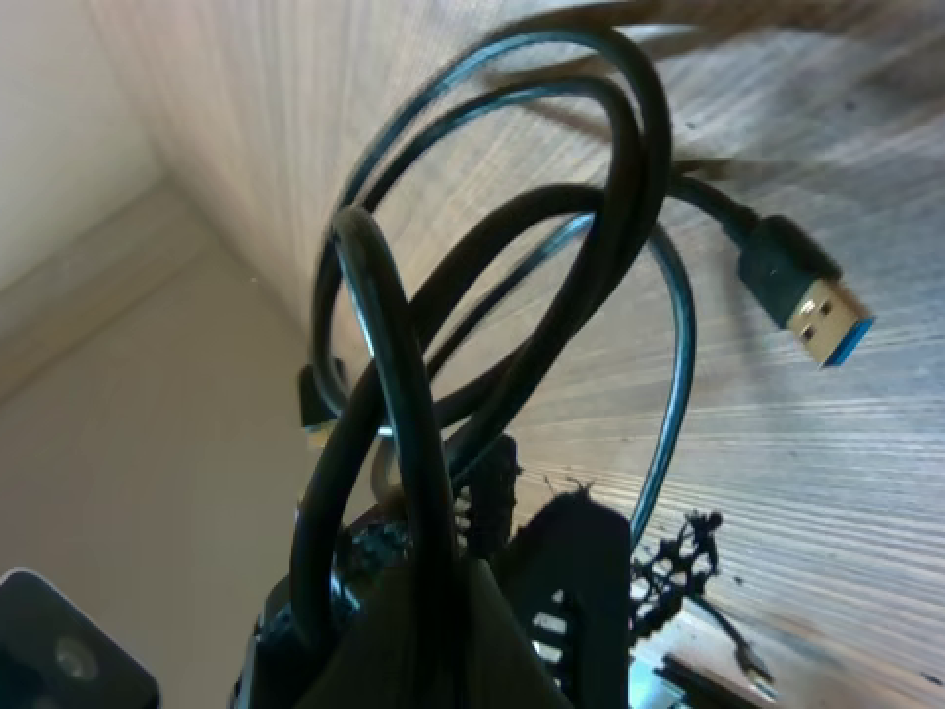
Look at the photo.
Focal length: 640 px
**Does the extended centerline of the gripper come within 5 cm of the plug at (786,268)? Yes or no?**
No.

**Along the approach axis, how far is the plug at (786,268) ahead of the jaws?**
About 5.6 cm.

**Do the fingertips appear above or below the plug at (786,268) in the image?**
Below.

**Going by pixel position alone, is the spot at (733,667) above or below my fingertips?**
Below.

